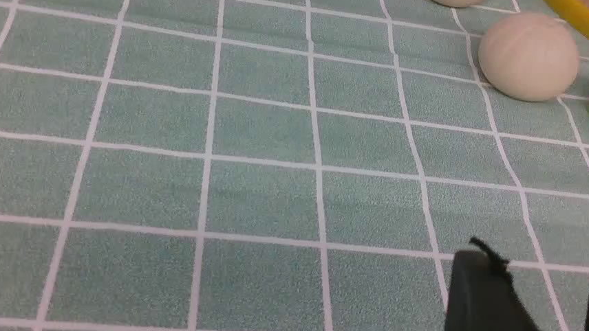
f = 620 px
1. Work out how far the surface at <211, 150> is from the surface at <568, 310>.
14.9 cm
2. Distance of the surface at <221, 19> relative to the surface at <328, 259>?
14.3 cm
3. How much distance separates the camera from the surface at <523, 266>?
24.5 cm
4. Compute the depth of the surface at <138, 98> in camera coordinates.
25.7 cm
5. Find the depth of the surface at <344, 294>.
21.7 cm
